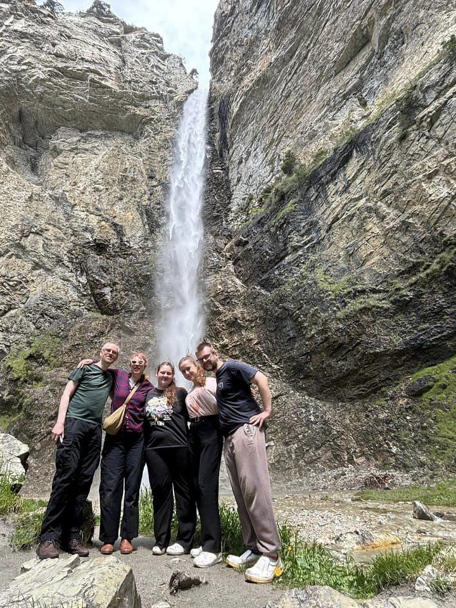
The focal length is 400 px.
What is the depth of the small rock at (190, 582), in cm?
354.5
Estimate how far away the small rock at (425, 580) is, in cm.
306.4
